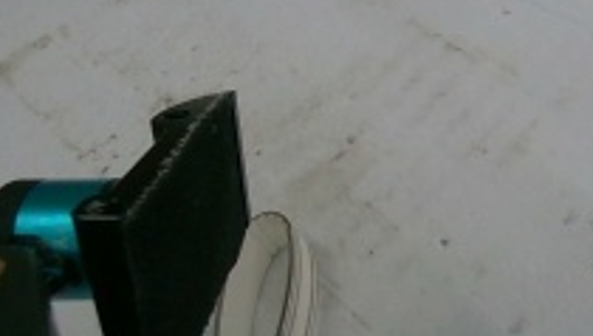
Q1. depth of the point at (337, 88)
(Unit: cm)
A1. 21.6

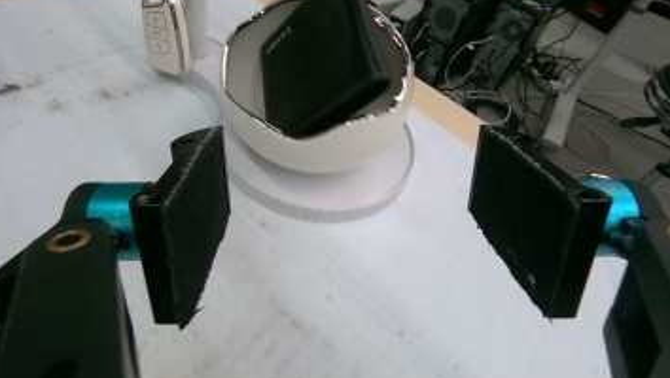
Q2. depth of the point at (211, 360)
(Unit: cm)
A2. 22.6

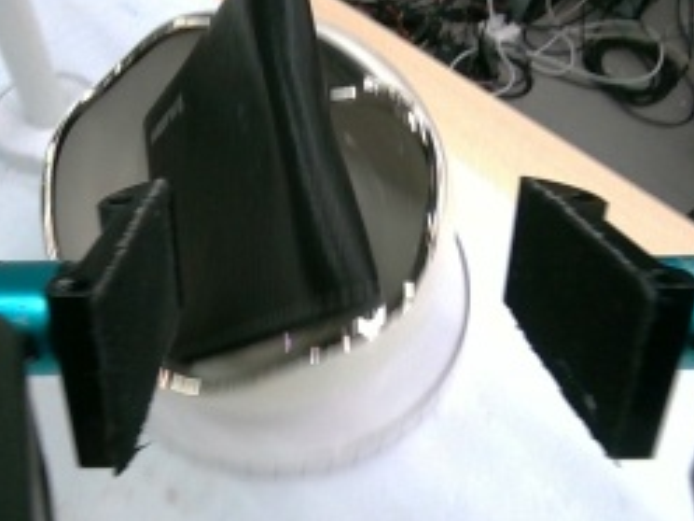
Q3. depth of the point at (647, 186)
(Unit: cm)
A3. 122.1

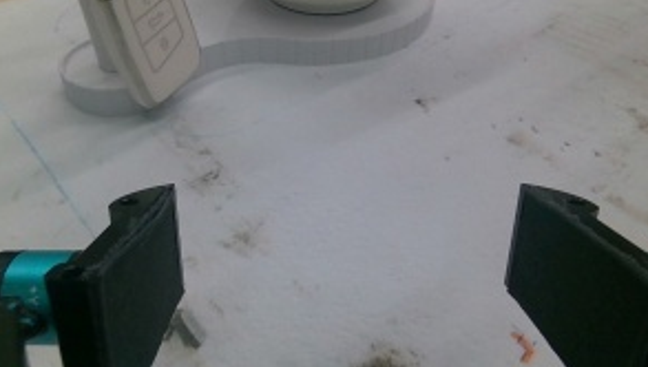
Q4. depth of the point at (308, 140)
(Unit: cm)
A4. 23.2

